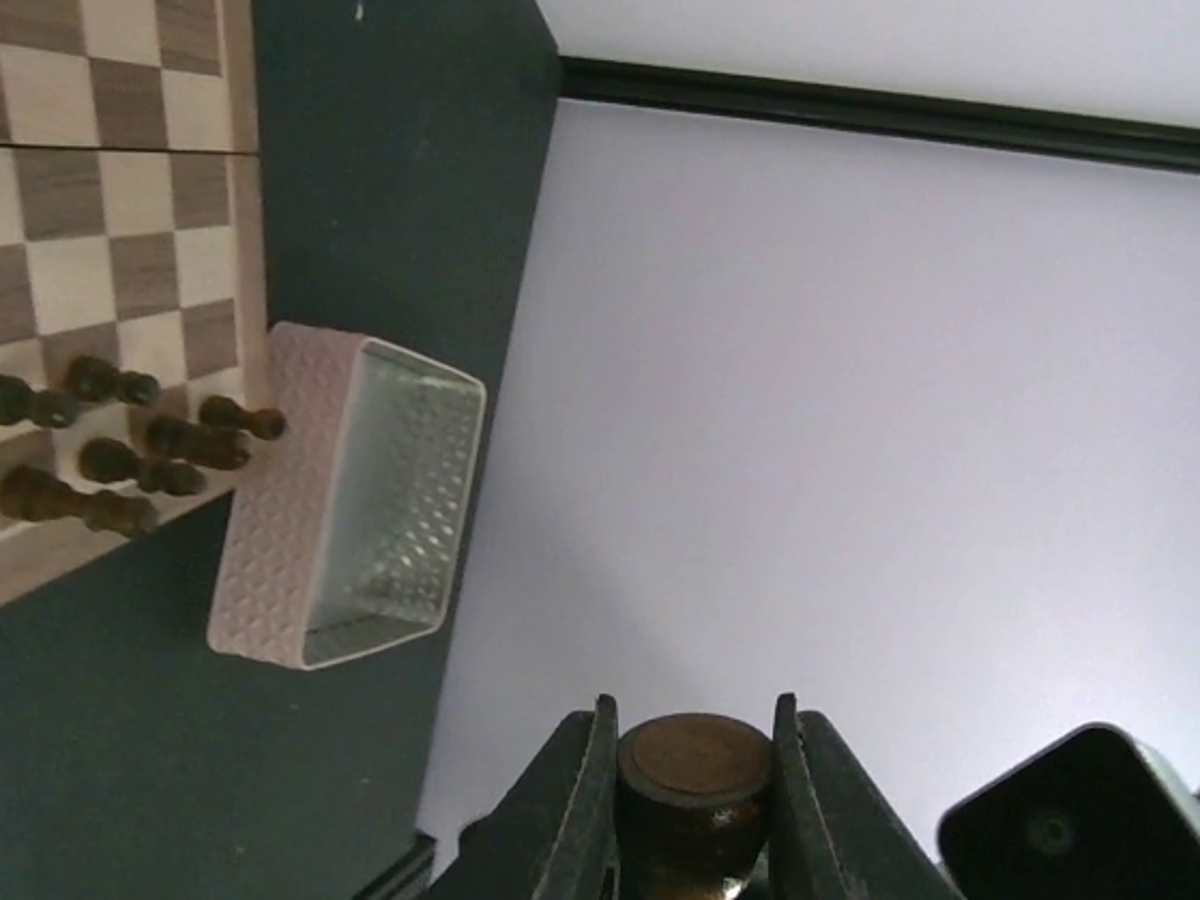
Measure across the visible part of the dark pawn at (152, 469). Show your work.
True size: about 4.4 cm
Endpoints: (79, 455), (204, 479)
Size in pixels = sqrt((204 - 79)^2 + (479 - 455)^2) = 127 px
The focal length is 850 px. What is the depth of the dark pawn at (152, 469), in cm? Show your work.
Depth = focal length * true size / size in pixels = 850 * 4.4 / 127 = 29.4 cm
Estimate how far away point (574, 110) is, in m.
0.813
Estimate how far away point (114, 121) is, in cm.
28.2
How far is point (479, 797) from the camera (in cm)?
76.1
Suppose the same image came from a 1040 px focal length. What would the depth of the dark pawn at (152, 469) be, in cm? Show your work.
Depth = focal length * true size / size in pixels = 1040 * 4.4 / 127 = 36.0 cm
